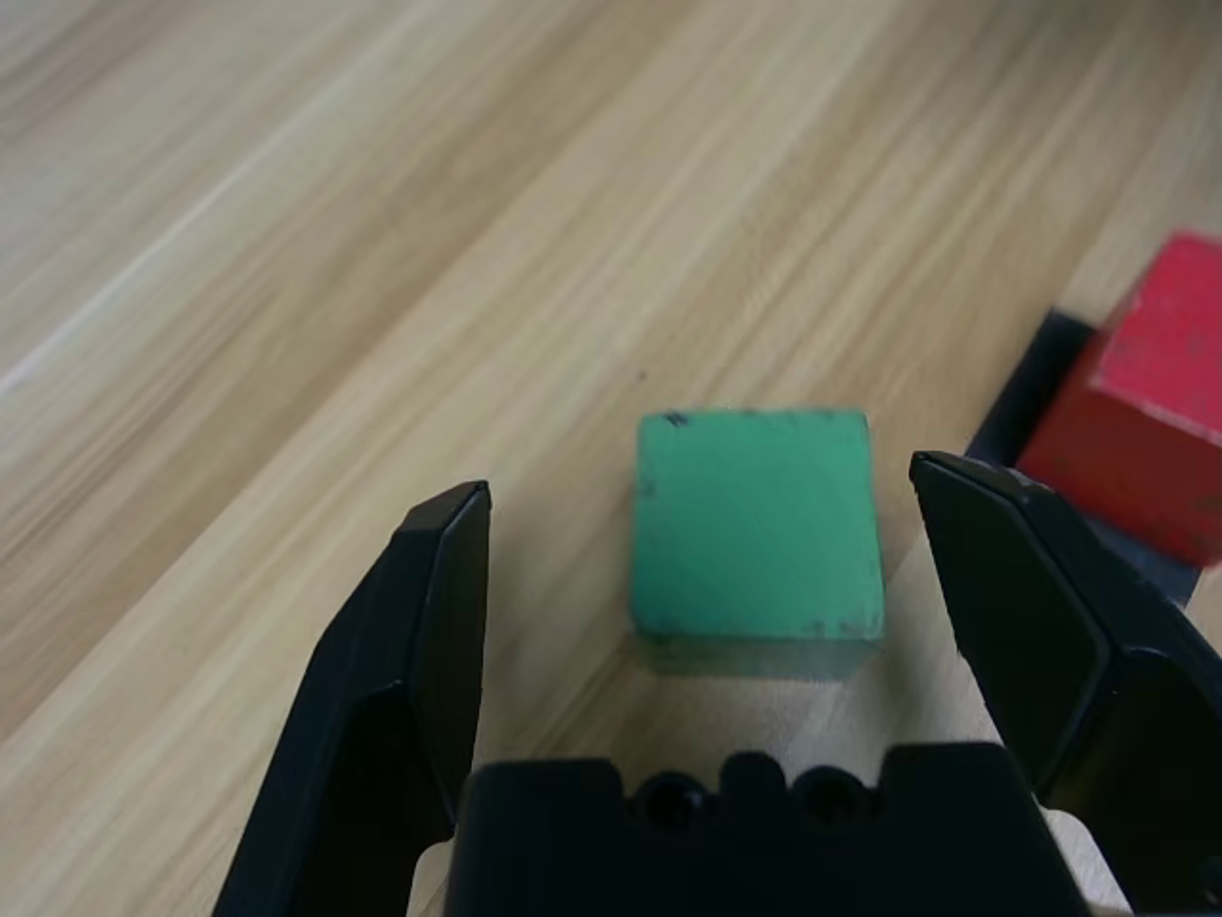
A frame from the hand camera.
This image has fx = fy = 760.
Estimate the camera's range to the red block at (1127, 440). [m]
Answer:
0.136 m
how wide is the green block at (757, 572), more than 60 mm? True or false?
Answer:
false
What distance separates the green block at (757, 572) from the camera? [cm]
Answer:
12.3 cm
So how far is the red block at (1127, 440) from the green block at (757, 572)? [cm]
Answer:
7.5 cm
